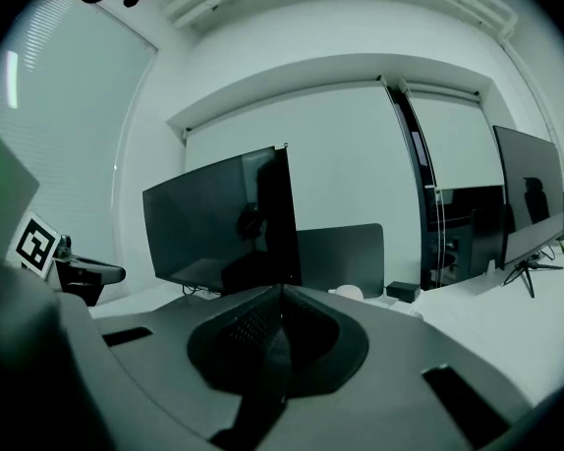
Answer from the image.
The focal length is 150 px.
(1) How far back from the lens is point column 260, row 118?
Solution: 67.6 cm.
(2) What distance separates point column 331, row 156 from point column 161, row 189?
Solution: 68.2 cm.
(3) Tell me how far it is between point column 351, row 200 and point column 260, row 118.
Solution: 62.6 cm.
